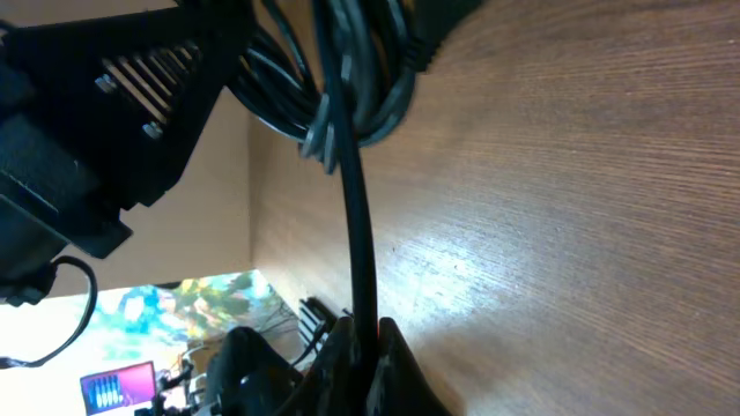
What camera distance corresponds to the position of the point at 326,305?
550 mm

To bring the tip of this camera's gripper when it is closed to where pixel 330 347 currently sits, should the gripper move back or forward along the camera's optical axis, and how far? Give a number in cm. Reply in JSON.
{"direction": "back", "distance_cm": 1.9}

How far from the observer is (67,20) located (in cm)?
65.4

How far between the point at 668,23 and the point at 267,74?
0.198 meters

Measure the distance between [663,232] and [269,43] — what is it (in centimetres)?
21.7

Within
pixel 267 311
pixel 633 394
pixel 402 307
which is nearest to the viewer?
pixel 633 394

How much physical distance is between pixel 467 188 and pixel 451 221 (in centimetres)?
3.4

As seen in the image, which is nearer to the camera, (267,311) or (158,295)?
(158,295)

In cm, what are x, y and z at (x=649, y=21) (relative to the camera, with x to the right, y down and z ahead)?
(14.5, -9.5, 19.1)

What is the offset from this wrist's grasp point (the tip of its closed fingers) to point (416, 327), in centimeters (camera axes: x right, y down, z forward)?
(5.0, 8.6, 27.8)

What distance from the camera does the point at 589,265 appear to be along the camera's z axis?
0.739ft

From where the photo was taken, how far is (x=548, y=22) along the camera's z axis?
236 millimetres

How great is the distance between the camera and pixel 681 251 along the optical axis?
0.186m

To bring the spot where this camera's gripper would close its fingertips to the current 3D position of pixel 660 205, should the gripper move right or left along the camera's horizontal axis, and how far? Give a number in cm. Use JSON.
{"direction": "right", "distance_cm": 15.2}

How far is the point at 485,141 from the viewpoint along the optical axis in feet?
0.940

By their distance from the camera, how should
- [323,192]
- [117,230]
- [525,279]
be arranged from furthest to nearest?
[323,192] → [525,279] → [117,230]

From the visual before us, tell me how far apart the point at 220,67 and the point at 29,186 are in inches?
3.15

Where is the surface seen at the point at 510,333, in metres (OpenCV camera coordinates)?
(0.107, 0.094, 0.277)

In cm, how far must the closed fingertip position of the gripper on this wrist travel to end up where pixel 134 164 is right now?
10.7

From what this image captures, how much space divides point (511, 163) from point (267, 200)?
0.578 metres

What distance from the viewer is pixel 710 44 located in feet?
0.564

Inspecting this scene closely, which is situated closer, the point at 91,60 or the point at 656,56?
the point at 91,60

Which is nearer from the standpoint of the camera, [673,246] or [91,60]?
[91,60]

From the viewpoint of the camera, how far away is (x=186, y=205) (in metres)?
0.826

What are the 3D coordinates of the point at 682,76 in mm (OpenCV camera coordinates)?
(154, -63, 181)

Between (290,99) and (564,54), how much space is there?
0.173 m

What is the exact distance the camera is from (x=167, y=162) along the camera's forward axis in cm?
14.4
